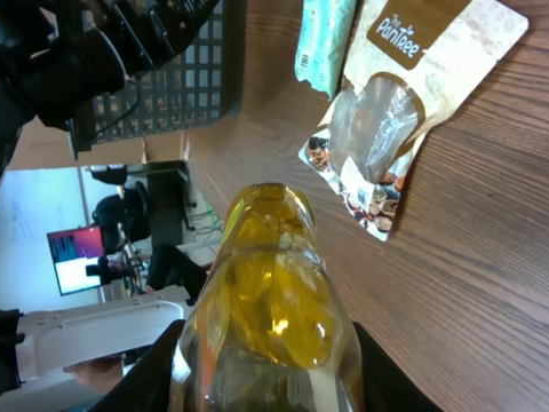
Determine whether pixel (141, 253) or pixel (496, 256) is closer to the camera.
pixel (496, 256)
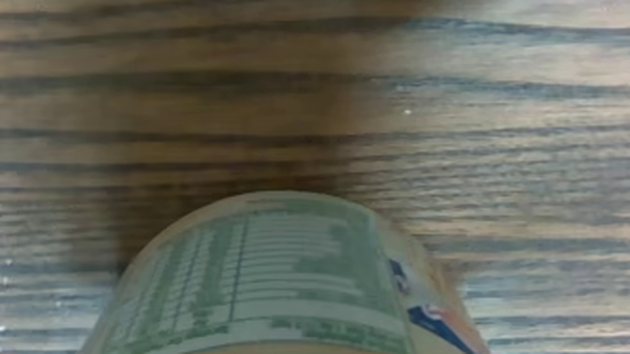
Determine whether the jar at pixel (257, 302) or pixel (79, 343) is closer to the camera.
the jar at pixel (257, 302)
